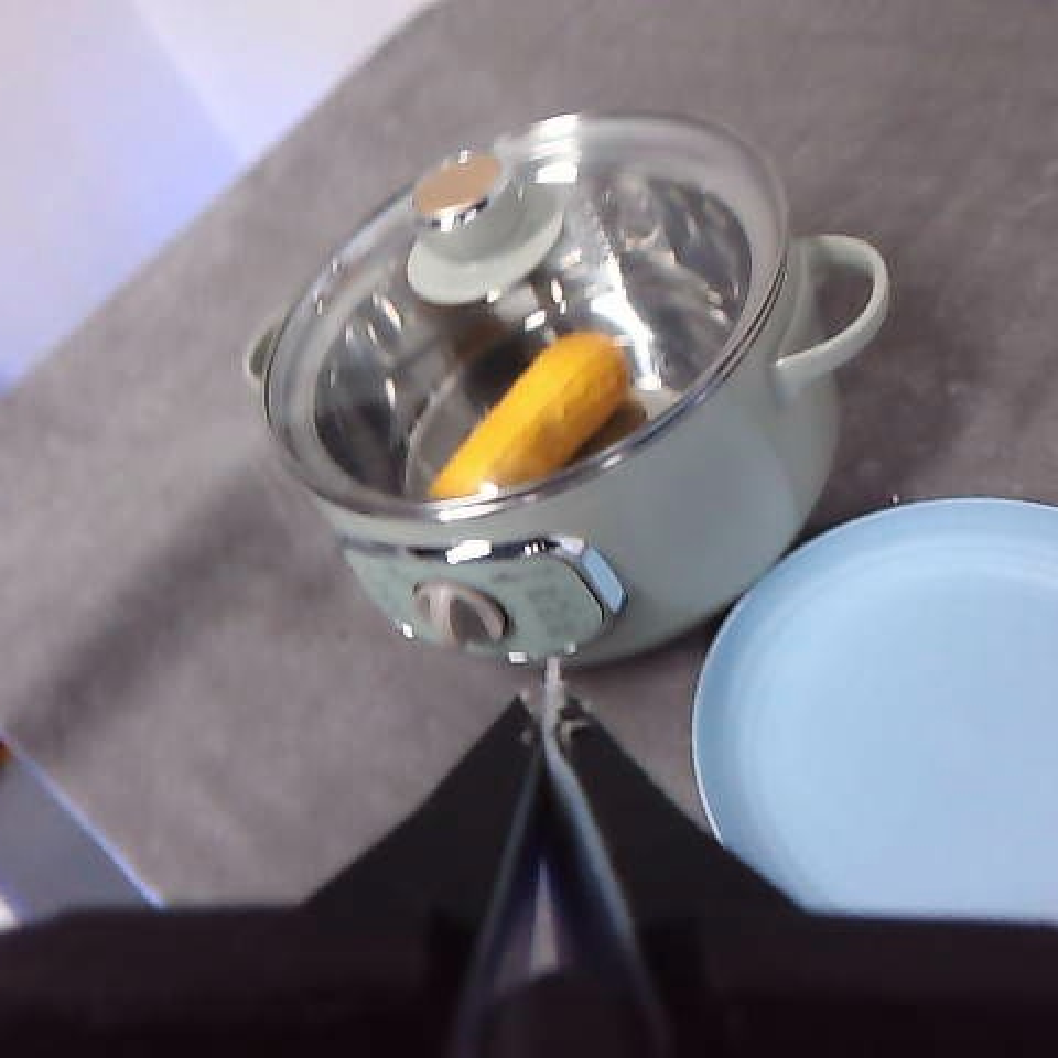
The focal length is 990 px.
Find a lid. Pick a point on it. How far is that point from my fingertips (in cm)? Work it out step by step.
Where the fingertips would meet: pixel (545, 717), depth ≈ 13.4 cm
Lid: pixel (609, 247), depth ≈ 49.8 cm
Ahead = object depth - fingertip depth = 49.8 - 13.4 = 36.4 cm
Right of the fingertips ≈ 3.2 cm
Down from the fingertips ≈ -16.5 cm
Total distance = √(ahead² + right² + down²) = √(36.4² + 3.2² + (-16.5)²) = 40.1 cm
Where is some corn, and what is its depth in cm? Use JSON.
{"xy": [569, 391], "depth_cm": 45.8}
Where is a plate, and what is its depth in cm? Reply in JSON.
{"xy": [966, 704], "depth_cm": 38.7}
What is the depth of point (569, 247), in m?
0.504
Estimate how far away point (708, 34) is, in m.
0.776
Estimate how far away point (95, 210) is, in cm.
141.6
